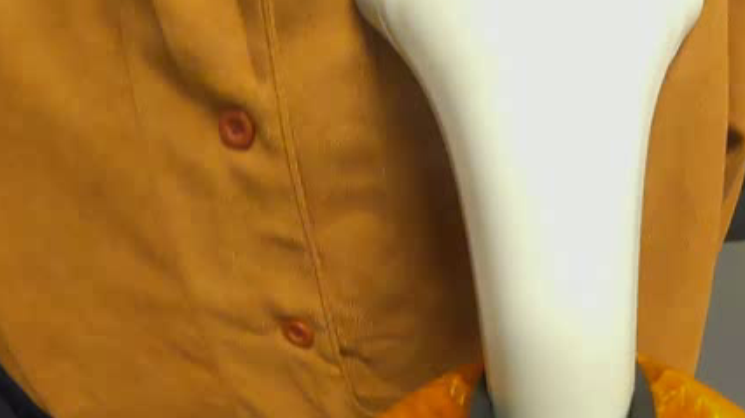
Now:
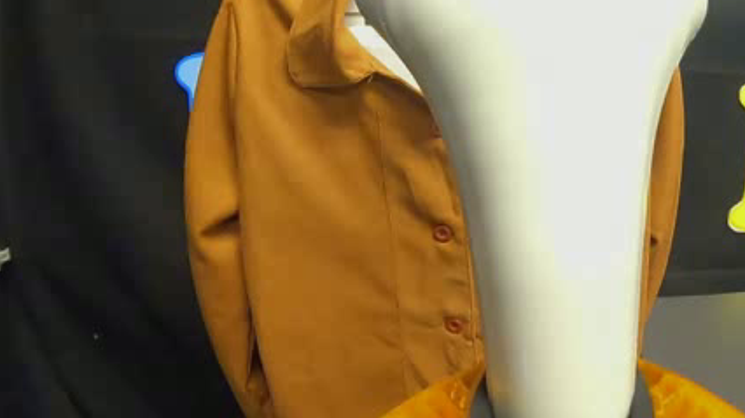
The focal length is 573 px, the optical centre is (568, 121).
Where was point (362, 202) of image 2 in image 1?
[98, 66]
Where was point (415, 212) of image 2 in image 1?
[188, 80]
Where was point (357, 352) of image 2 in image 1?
[153, 369]
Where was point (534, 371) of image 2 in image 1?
on the gripper
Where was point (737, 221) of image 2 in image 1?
out of view
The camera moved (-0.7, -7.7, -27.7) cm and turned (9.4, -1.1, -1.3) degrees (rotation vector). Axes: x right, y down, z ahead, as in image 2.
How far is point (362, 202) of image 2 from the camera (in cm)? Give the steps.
Same point in image 1: (98, 66)
Lens distortion: too large to triangulate
Estimated depth ≈ 44.5 cm
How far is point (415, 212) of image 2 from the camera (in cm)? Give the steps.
Same point in image 1: (188, 80)
Lens distortion: too large to triangulate
Estimated depth ≈ 45.3 cm
